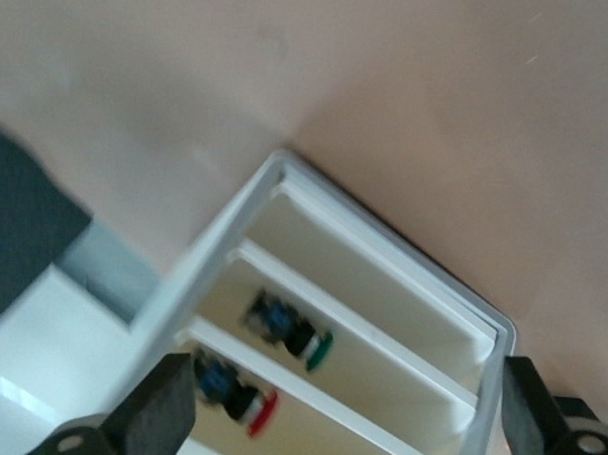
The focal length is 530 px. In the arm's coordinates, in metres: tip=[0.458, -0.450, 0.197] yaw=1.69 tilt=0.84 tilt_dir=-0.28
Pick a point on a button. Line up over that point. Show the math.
Button: at (238, 400)
Going straight down, the gripper lands at: (507, 40)
Error right in the picture ≈ -0.127 m
Error up in the picture ≈ -0.247 m
Picture right, in the arm's axes = (cos(yaw), sin(yaw)) = (cos(1.69), sin(1.69)) = (-0.119, 0.993)
Picture up, in the arm's axes = (-sin(yaw), cos(yaw)) = (-0.993, -0.119)
Move = error right × picture right + error up × picture up = -0.127 × (-0.119, 0.993) + (-0.247) × (-0.993, -0.119) = (0.260, -0.097) m
Target = tip + move = (0.458, -0.450) + (0.260, -0.097) = (0.718, -0.547) m
Distance to move = √(0.260² + (-0.097)²) = 0.278 m
Lined up before moving (within 0.02 m)? 0.278 ≥ 0.02, so no
